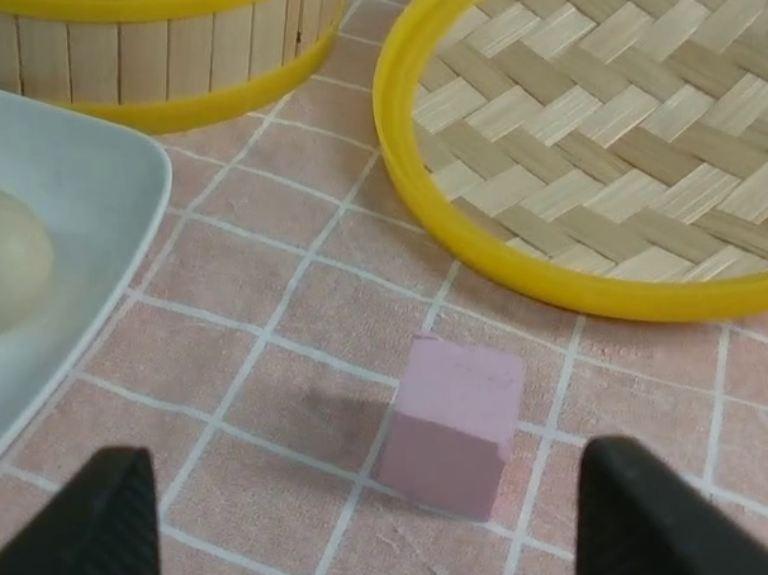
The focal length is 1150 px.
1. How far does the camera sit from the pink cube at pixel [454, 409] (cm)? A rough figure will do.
32 cm
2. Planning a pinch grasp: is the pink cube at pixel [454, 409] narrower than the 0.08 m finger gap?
yes
